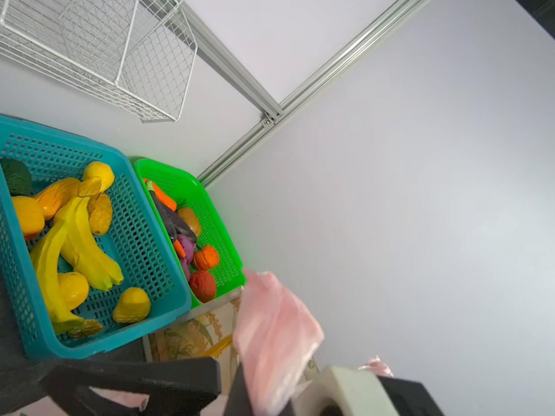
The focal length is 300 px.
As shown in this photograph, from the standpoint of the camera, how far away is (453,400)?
2.230ft

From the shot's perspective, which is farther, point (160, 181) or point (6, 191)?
point (160, 181)

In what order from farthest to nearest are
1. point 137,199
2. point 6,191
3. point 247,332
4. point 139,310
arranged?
point 137,199 → point 139,310 → point 6,191 → point 247,332

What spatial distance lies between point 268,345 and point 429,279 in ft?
2.429

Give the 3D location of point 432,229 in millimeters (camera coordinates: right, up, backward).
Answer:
(353, -46, -726)

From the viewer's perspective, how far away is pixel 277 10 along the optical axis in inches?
22.37

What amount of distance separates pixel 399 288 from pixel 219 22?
654 millimetres

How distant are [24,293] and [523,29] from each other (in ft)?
3.394

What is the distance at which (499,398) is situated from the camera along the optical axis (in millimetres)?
657

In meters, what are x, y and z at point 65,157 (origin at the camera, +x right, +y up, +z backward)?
(-0.391, 0.087, -0.519)

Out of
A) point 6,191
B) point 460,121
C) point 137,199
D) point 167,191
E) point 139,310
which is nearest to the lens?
point 6,191

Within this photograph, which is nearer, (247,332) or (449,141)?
(247,332)

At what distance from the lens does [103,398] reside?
13.9cm

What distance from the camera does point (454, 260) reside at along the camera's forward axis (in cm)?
70.6

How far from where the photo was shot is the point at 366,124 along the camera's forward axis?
79.5 centimetres

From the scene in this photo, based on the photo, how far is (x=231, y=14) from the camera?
520 millimetres

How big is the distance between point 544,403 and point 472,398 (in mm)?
117

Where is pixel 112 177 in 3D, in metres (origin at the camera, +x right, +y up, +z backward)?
(-0.333, 0.057, -0.577)

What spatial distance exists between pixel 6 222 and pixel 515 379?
91.7 centimetres

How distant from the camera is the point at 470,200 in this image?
70.8cm

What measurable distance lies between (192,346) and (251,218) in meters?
0.427

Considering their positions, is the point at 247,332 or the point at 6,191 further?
the point at 6,191

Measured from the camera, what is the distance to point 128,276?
22.31 inches
